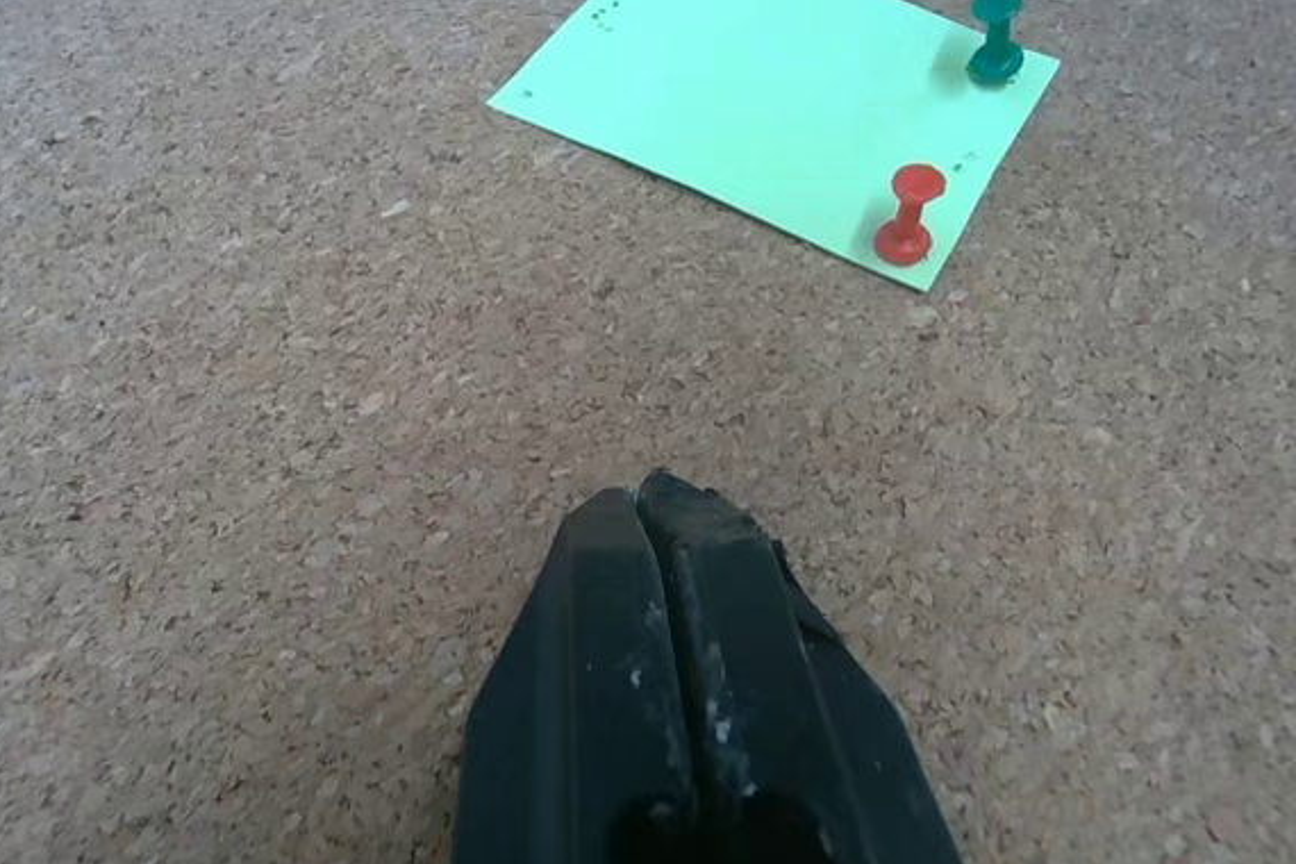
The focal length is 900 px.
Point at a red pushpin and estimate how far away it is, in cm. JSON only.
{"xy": [903, 239], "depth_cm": 12.7}
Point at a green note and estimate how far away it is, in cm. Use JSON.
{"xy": [762, 80], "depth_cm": 15.2}
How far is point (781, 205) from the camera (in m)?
0.135
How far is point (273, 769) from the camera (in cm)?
9.1
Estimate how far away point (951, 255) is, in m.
0.130
